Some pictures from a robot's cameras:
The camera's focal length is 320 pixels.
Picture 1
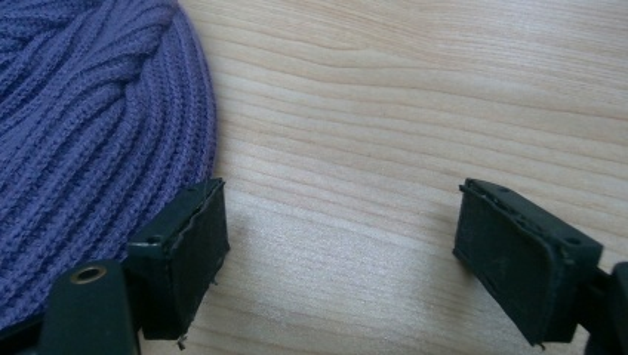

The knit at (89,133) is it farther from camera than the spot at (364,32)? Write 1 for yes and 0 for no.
0
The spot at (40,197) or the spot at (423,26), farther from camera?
Looks like the spot at (423,26).
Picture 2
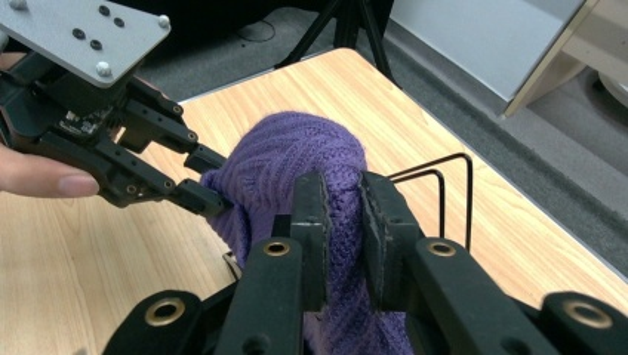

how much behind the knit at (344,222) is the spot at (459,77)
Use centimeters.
That's about 131.8 centimeters.
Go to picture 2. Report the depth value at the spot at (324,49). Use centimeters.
Maybe 152.2 centimeters.
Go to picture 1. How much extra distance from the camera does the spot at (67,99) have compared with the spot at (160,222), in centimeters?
About 5.2 centimeters further away.
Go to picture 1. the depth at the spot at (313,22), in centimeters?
I'd say 14.4 centimeters.
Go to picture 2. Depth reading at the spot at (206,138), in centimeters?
42.7 centimeters.
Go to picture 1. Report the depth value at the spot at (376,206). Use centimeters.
That's 11.0 centimeters.
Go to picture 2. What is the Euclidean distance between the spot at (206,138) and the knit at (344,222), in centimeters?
It comes to 37.0 centimeters.
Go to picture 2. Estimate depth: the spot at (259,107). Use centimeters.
Its depth is about 46.5 centimeters.
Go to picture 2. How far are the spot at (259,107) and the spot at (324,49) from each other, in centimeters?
approx 118.0 centimeters
